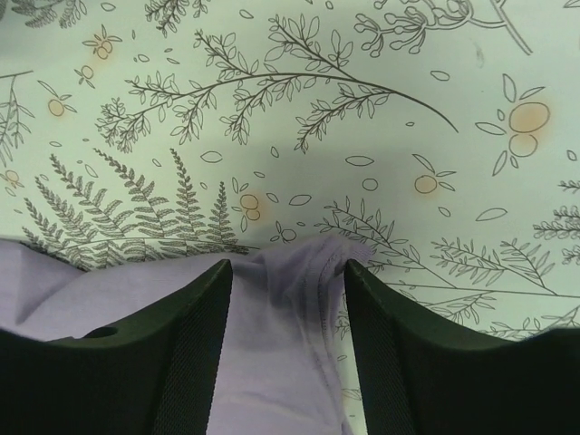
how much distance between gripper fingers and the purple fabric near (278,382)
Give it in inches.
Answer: about 3.1 in
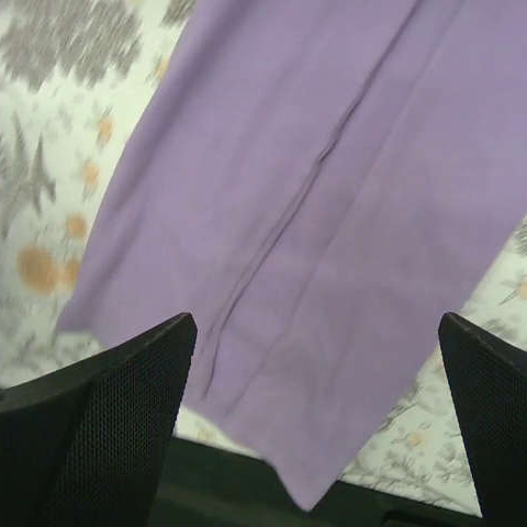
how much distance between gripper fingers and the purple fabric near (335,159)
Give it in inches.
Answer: about 5.7 in
